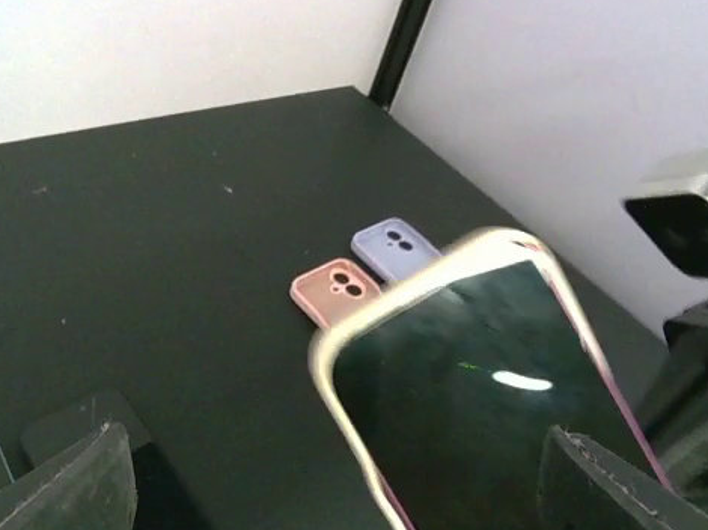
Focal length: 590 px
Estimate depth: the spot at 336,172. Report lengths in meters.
About 0.692 m.
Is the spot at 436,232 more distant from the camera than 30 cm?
Yes.
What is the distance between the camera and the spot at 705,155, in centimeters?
About 20.1 cm.
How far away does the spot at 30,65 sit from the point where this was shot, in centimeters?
About 52.6 cm.
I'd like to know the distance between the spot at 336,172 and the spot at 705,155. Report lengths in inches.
About 20.3 in.
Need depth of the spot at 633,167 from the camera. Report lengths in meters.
About 0.688 m.
